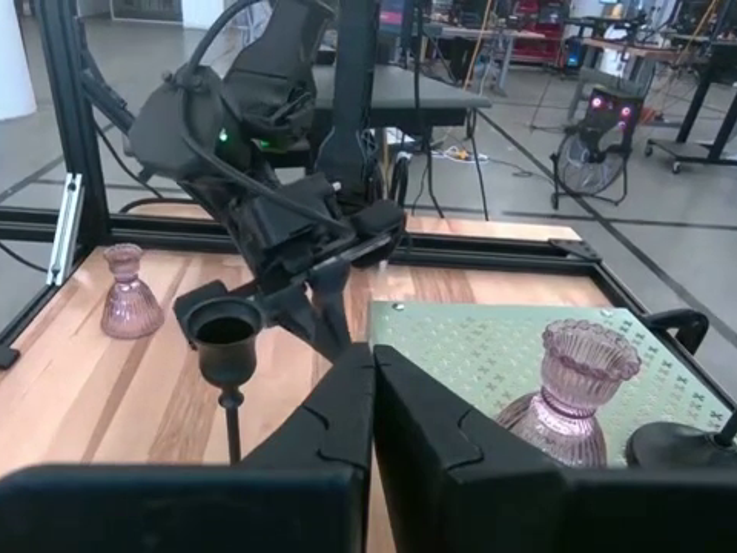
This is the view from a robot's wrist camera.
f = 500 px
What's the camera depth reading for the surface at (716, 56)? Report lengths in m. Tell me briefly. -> Somewhere near 4.20 m.
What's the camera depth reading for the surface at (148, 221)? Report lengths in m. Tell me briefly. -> Somewhere near 0.74 m.
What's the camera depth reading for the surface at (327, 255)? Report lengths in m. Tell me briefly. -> Somewhere near 0.38 m.
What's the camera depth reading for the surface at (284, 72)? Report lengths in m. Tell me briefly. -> Somewhere near 0.40 m.
